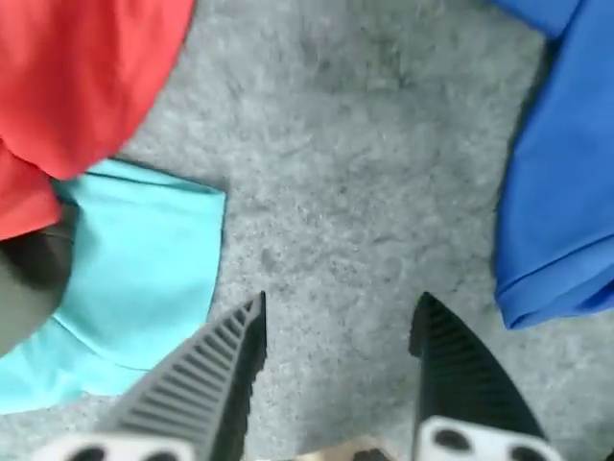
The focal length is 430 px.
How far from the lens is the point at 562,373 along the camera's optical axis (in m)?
0.25

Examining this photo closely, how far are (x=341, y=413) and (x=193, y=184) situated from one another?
0.501ft

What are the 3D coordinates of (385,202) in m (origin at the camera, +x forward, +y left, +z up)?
(0.215, -0.040, 0.014)

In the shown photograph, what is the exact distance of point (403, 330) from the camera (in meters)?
0.24

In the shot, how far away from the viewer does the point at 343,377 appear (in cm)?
24.3

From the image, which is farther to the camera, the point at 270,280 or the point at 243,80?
the point at 270,280

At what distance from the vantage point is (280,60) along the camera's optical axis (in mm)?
194

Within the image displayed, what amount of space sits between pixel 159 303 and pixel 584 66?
22.6 cm

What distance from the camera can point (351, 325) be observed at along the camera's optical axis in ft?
0.77

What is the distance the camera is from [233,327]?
0.352 feet

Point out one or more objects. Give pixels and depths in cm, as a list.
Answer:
- blue shirt (556, 192): 21.0 cm
- aqua shirt (126, 289): 21.5 cm

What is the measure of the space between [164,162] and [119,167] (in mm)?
20

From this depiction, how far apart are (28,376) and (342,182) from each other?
7.20 inches

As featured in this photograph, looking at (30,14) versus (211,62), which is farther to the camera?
(211,62)

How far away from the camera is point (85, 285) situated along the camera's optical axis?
0.704ft

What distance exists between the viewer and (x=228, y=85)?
0.20 metres

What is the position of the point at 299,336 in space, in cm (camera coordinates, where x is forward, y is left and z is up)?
(23.5, 0.3, -5.7)

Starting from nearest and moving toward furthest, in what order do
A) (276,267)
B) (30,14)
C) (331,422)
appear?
(30,14) → (276,267) → (331,422)
